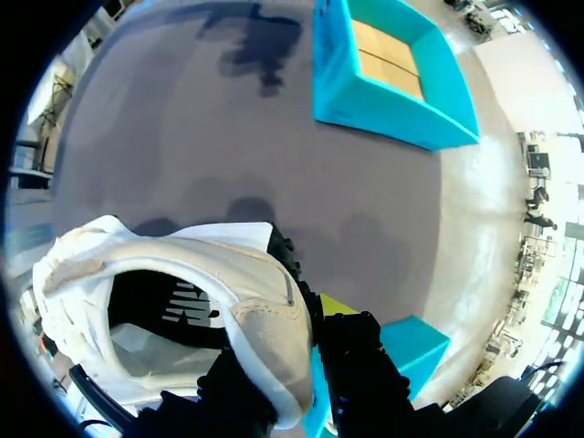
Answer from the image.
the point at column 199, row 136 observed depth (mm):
236
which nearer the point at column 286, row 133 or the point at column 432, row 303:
point at column 286, row 133
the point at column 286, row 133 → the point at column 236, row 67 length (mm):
162
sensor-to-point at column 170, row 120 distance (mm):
217
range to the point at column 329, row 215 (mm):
305
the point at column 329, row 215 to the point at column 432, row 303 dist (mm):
420
